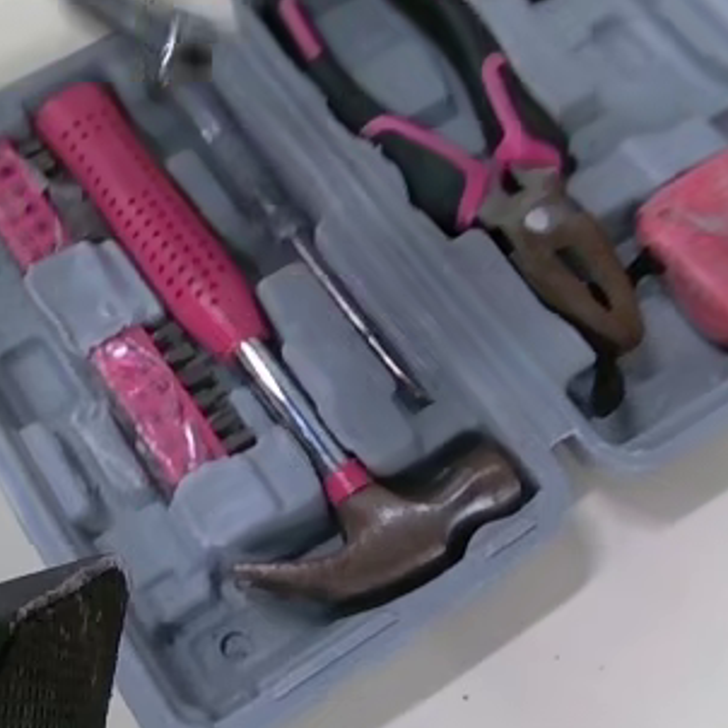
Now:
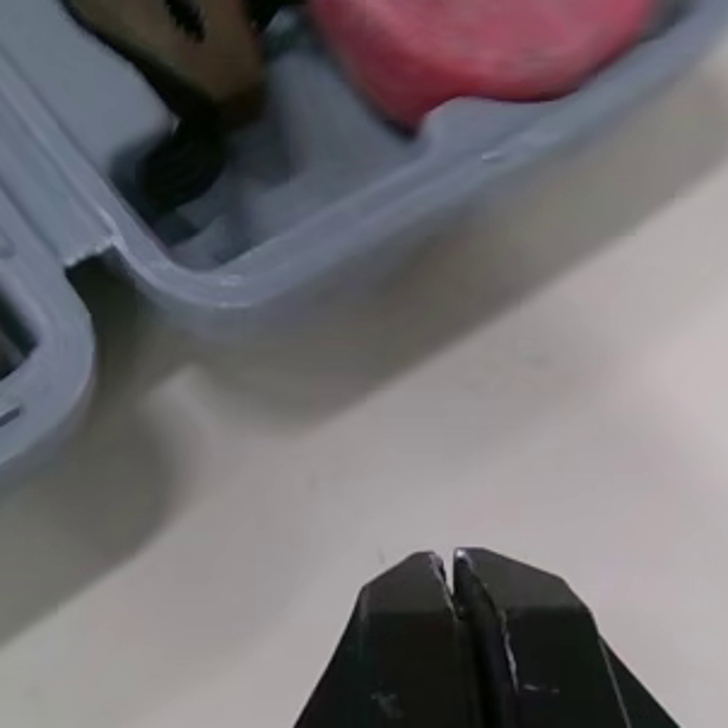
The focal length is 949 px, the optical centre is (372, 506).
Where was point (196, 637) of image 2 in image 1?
[614, 641]
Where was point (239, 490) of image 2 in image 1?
[634, 562]
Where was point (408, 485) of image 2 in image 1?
[727, 560]
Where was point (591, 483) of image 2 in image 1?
out of view
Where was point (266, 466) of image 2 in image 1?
[648, 548]
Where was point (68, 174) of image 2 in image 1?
[545, 393]
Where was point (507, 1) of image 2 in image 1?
out of view
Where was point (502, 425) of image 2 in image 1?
out of view
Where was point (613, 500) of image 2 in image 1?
out of view
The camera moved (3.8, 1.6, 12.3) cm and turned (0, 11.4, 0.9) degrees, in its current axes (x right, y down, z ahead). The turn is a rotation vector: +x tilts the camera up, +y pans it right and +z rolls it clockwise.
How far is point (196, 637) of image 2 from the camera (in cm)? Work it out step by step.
Match in image 1: (614, 641)
Lens distortion: small
With the camera's turn undone = (614, 641) rotated by (0, -11.4, -0.9) degrees = (422, 635)
Parallax in x = 422 - 196 = 226 px
Pixels from centre = 422 - 372 = 50 px
Depth = (focal length × move right - pixels from centre × move ahead) / parallax = (949 × 3.8 - 50 × 12.3) / 226 = (3606.2 - 615) / 226 = 2991.2 / 226 = 13.2 cm
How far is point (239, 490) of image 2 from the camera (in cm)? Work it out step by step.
Match in image 1: (634, 562)
Lens distortion: small
With the camera's turn undone = (634, 562) rotated by (0, -11.4, -0.9) degrees = (440, 558)
Parallax in x = 440 - 239 = 201 px
Pixels from centre = 440 - 372 = 68 px
Depth = (focal length × move right - pixels from centre × move ahead) / parallax = (949 × 3.8 - 68 × 12.3) / 201 = (3606.2 - 836.4) / 201 = 2769.8 / 201 = 13.8 cm
